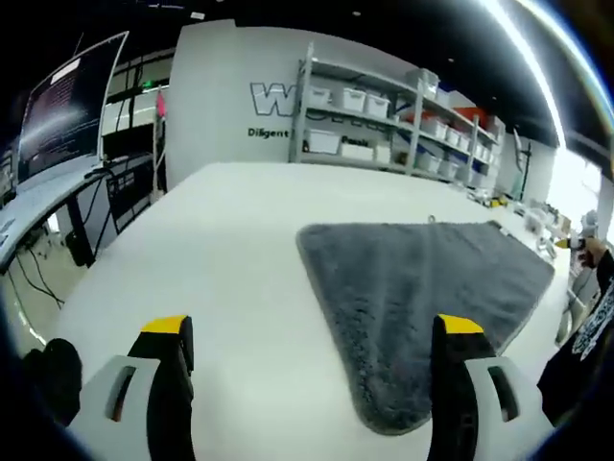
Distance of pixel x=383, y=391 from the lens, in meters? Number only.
0.110
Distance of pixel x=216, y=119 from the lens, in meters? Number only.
2.127
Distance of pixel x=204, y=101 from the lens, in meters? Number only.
1.980
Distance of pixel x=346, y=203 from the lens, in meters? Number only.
0.512
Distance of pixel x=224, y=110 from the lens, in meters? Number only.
2.105
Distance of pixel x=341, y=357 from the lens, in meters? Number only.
0.141
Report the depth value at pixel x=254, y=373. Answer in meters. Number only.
0.120
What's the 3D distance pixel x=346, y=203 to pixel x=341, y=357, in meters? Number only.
0.414
